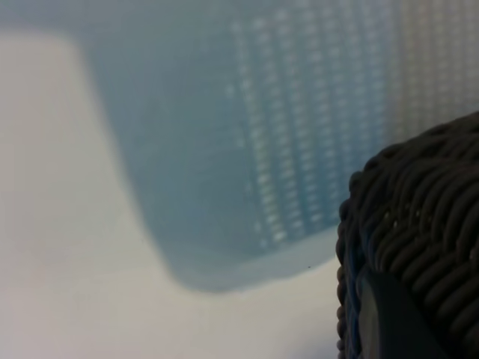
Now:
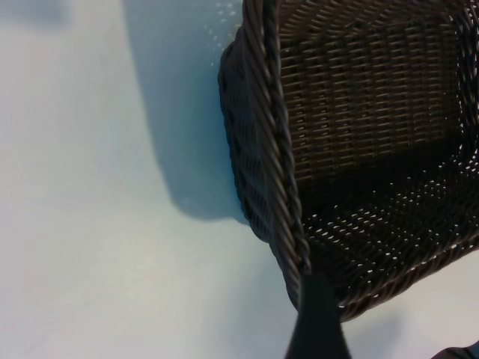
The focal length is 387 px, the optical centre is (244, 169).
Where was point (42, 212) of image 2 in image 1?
[51, 311]
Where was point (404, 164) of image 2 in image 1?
out of view
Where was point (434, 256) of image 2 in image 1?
out of view
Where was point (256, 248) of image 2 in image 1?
[290, 339]
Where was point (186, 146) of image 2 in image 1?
[222, 238]
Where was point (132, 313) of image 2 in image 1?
out of view
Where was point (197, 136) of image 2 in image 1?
[236, 227]
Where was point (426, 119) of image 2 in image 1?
out of view
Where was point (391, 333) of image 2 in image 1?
out of view
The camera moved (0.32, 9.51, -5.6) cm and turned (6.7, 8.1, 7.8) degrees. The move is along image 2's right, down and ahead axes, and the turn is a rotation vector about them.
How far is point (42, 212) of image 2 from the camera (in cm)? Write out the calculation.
In image 1: (51, 311)
Lens distortion: small
Corrected for the turn = (51, 311) rotated by (-6.7, -8.1, -7.8) degrees = (-9, 413)
Disparity in y = 413 - 212 = 201 px
Pixels from centre = 413 - 169 = 244 px
Depth = (focal length * move down - pixels from centre * move ahead) / disparity = (387 * 9.51 - 244 * (-5.6)) / 201 = (3680.37 - (-1366.4)) / 201 = 5046.77 / 201 = 25.1 cm
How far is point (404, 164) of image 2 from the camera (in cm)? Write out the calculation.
In image 1: out of view, so can't triangulate
Depth by eye: about 39.3 cm
